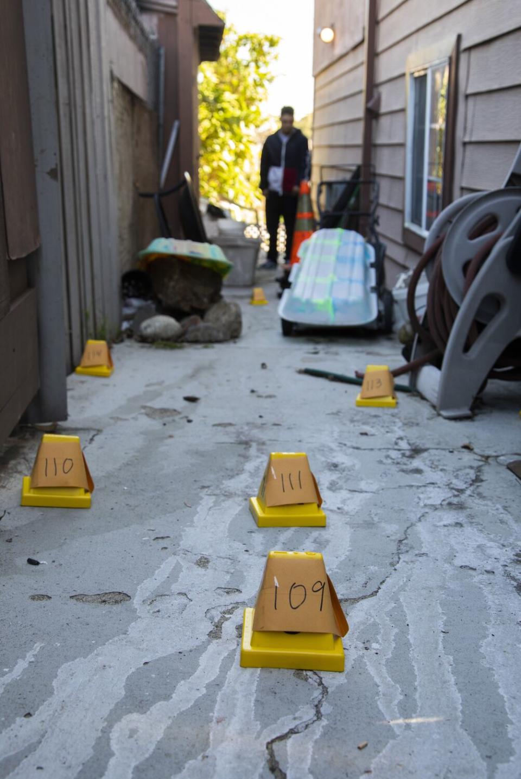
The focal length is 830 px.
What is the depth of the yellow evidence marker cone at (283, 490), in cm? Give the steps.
Edge pixels: (249, 500), (322, 500)
Physical span parallel to the image plane ≈ 25.7 cm
Span in pixels = 322 - 249 = 73 px
Depth = focal length · physical span / span in pixels = 830 · 25.7 / 73 = 292.2 cm
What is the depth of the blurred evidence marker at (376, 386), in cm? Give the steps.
Edge pixels: (376, 365), (376, 407)
Physical span parallel to the image plane ≈ 23.3 cm
Span in pixels = 407 - 365 = 42 px
Depth = focal length · physical span / span in pixels = 830 · 23.3 / 42 = 460.5 cm
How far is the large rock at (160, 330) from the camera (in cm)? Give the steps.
Edge pixels: (138, 330), (182, 328)
Physical span parallel to the image plane ≈ 33.8 cm
Span in pixels = √((182 - 138)² + (330 - 328)²) = 44 px
Depth = focal length · physical span / span in pixels = 830 · 33.8 / 44 = 637.6 cm
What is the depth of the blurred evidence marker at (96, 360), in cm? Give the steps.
Edge pixels: (75, 369), (113, 369)
Physical span parallel to the image plane ≈ 24.3 cm
Span in pixels = 113 - 75 = 38 px
Depth = focal length · physical span / span in pixels = 830 · 24.3 / 38 = 530.8 cm
